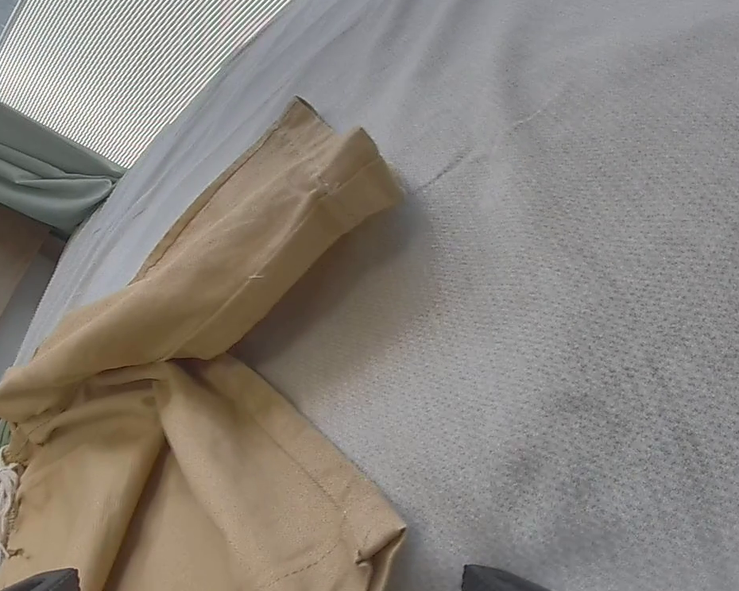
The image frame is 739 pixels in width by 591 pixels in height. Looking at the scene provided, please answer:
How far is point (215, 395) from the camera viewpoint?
0.156 m

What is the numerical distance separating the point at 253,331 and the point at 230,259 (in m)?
0.060

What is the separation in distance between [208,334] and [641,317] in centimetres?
13.3

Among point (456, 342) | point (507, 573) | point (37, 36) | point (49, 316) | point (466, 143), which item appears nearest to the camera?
point (507, 573)

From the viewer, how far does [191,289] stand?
134 millimetres

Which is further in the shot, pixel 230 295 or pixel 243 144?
pixel 243 144

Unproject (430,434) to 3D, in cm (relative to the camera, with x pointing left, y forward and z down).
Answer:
(-1.7, 10.6, 3.6)

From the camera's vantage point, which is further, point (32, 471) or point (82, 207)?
point (82, 207)

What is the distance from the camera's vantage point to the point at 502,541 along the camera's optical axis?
0.080m

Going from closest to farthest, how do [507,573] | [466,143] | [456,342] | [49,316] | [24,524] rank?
[507,573], [456,342], [466,143], [24,524], [49,316]

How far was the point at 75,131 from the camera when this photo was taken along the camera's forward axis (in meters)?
1.041

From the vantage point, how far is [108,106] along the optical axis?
1028mm

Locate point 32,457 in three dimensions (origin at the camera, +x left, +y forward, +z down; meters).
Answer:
(0.316, 0.283, 0.148)

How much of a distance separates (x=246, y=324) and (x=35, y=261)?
1.329 m

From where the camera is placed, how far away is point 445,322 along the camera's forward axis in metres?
0.123

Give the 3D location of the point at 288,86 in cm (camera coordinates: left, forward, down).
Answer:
(6.9, 37.6, -20.1)

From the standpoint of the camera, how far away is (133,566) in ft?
0.449

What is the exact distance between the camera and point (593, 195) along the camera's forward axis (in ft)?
0.380

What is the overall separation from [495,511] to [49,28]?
54.87 inches

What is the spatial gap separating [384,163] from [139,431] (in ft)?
0.548

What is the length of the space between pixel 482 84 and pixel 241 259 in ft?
0.434

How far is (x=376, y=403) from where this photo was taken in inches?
4.76
